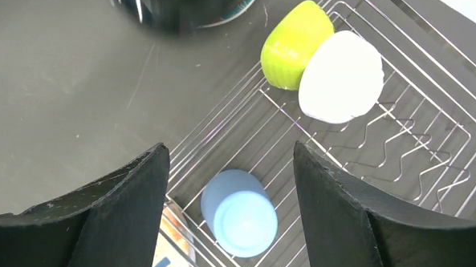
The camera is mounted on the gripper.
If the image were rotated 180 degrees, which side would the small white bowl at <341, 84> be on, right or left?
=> left
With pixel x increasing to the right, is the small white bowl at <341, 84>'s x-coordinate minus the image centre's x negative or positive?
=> positive
